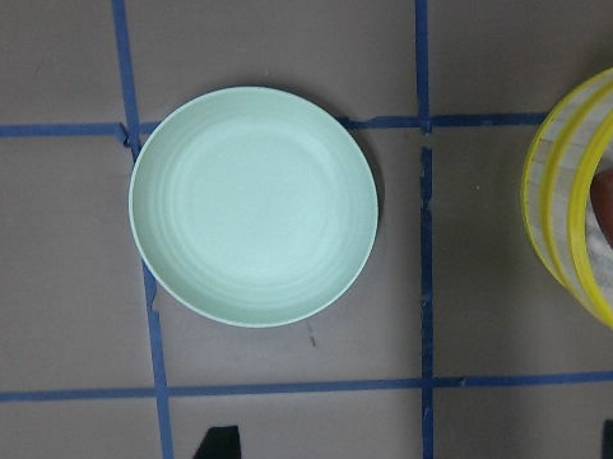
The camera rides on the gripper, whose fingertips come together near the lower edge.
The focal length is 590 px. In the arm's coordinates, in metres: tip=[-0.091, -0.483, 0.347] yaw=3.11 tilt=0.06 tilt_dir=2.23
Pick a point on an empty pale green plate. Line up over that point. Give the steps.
Empty pale green plate: pixel (255, 207)
Going straight down, the gripper lands at: (374, 234)
Gap right in the picture ≈ -0.100 m
Gap up in the picture ≈ 0.023 m
Picture right, in the arm's axes = (cos(yaw), sin(yaw)) = (cos(3.11), sin(3.11)) = (-1.000, 0.032)
Picture up, in the arm's axes = (-sin(yaw), cos(yaw)) = (-0.032, -1.000)
Move = gap right × picture right + gap up × picture up = -0.100 × (-1.000, 0.032) + 0.023 × (-0.032, -1.000) = (0.099, -0.026) m
Goal = tip + move = (-0.091, -0.483) + (0.099, -0.026) = (0.008, -0.509) m
Distance to move = √(0.099² + (-0.026)²) = 0.102 m
Lined up already (within 0.02 m)? 0.102 ≥ 0.02, so no
